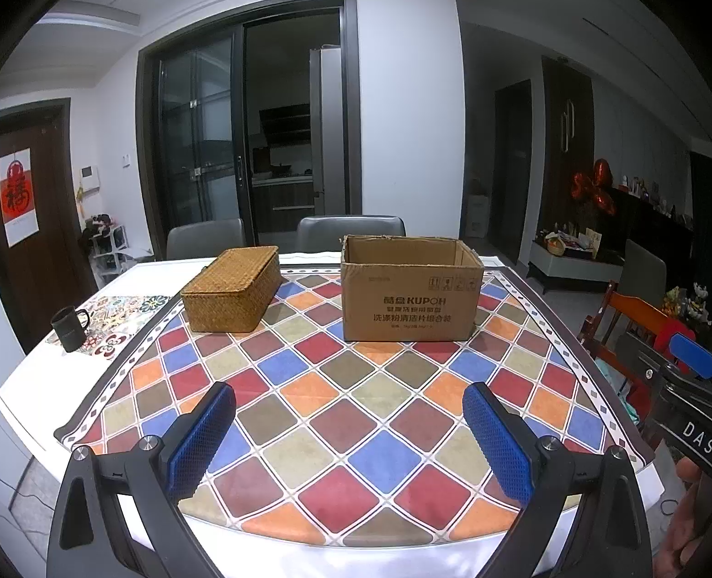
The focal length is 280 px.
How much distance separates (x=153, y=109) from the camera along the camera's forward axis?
4.272ft

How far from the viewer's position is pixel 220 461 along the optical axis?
0.882 feet

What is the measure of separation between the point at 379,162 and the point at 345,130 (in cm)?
28.3

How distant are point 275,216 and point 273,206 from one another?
0.137 m

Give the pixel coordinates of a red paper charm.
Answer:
(17, 196)

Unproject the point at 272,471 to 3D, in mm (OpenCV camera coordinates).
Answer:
(-96, 211, 265)

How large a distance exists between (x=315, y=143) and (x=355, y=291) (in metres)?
1.543

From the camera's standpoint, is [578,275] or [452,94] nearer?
[452,94]

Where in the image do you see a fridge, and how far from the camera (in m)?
(327,132), 1.535 m

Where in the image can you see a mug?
(69, 329)

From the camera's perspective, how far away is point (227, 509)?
21.2 cm

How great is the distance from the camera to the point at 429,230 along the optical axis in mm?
1615

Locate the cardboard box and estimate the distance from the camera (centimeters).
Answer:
[410,289], 43.4 centimeters

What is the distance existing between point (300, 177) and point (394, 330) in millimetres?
3269

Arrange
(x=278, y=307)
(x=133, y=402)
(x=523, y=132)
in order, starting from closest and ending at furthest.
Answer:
(x=133, y=402), (x=278, y=307), (x=523, y=132)

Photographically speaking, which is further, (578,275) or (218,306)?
(578,275)

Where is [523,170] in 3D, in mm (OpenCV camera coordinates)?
(1791, -1301, 2442)

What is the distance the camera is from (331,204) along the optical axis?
68.74 inches

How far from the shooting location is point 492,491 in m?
0.229

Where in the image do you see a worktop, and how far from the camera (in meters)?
[526,355], 0.436 meters

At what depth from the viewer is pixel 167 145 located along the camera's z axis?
4.817 ft

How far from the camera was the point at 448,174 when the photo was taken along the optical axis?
145.6cm
